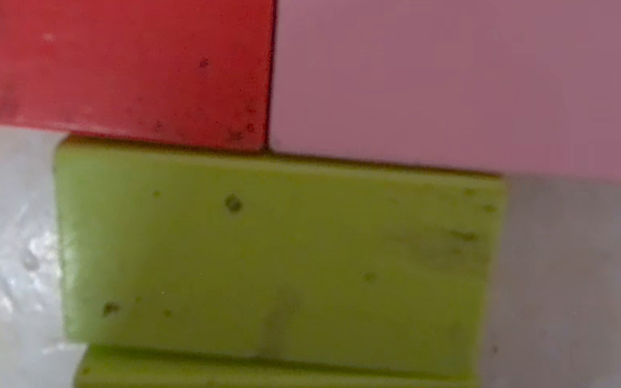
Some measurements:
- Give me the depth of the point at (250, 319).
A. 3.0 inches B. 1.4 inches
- A
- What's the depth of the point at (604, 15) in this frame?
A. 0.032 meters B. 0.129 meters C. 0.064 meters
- C
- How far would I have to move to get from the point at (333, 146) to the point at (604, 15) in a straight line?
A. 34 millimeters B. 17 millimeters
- A
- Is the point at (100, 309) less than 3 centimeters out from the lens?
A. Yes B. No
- B
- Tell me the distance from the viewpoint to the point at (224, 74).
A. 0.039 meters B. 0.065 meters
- B
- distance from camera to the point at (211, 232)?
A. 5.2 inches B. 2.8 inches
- B
